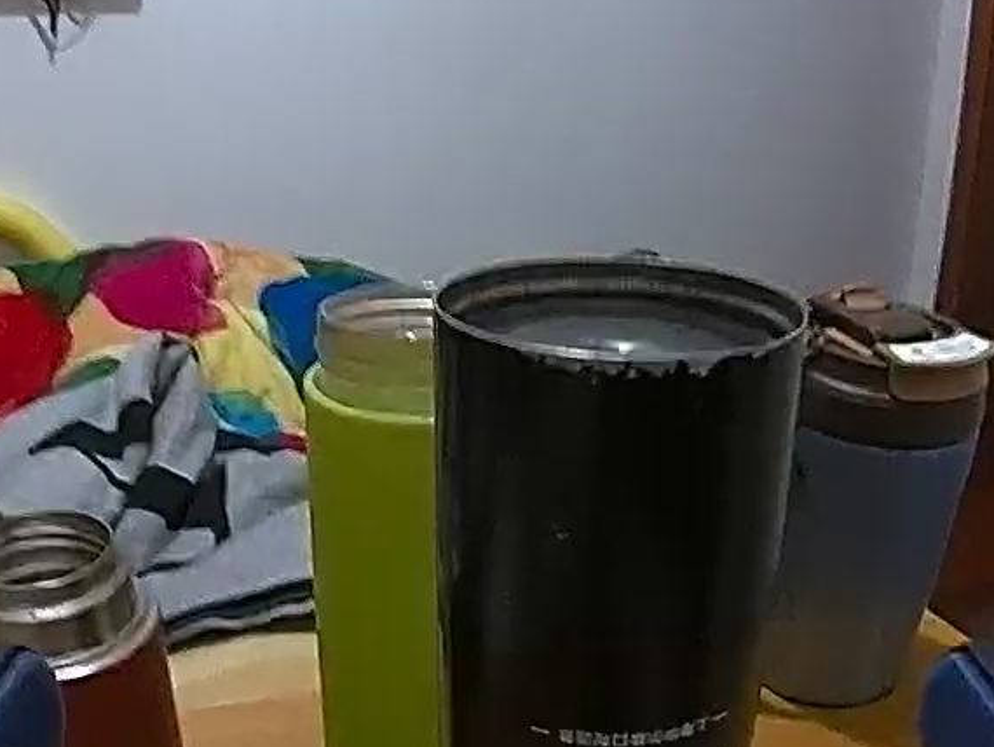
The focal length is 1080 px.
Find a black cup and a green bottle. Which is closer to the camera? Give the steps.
Black cup: pixel (609, 690), depth ≈ 16.8 cm
Green bottle: pixel (382, 603), depth ≈ 27.1 cm
Depths: 16.8 < 27.1
Closer to the camera: black cup
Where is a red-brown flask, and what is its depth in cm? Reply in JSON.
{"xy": [95, 742], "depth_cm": 24.3}
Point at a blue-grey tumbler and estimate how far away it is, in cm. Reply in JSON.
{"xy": [871, 515], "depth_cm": 36.2}
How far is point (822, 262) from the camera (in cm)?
247.5
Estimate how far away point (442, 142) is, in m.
2.007
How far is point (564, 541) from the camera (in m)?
0.161
